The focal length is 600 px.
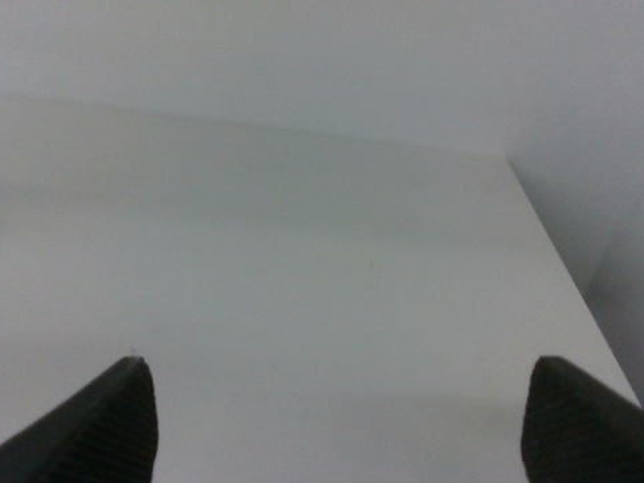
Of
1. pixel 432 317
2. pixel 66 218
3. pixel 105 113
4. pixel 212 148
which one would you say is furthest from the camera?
pixel 105 113

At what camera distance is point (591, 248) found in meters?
0.711

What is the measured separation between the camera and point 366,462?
29.6 cm

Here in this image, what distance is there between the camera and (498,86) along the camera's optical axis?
0.612 metres

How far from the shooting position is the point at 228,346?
0.349m

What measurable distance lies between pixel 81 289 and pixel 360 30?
36.0cm

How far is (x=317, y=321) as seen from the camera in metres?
0.380

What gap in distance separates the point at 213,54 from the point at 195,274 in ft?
0.912

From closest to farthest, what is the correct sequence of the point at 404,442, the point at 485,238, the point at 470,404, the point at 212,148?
1. the point at 404,442
2. the point at 470,404
3. the point at 485,238
4. the point at 212,148

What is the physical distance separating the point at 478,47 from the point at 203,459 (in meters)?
0.470

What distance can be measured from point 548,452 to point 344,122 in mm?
544

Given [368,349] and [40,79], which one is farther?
[40,79]

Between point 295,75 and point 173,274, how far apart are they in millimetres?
285

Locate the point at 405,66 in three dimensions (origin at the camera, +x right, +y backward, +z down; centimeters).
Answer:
(8.2, -60.0, -17.2)

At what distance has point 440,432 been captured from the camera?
0.319 metres

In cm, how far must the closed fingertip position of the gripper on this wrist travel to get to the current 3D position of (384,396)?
22.4

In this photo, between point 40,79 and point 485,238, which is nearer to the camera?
point 485,238

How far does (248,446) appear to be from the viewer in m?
0.293

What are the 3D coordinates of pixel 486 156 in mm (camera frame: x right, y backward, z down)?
(175, -654, -91)

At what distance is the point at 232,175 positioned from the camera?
1.766 feet

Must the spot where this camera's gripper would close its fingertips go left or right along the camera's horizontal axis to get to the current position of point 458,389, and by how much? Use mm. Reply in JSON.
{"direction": "right", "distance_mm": 74}

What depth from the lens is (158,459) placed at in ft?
0.914

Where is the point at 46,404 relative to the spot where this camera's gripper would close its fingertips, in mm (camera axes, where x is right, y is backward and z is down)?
(-140, -177, 48)

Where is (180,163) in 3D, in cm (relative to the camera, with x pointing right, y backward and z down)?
(-12.8, -54.5, -7.1)

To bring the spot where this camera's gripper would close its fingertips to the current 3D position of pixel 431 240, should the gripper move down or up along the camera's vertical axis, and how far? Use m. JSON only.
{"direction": "up", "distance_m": 0.033}

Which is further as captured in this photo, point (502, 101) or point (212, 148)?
point (502, 101)

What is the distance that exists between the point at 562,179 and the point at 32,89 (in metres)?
0.561
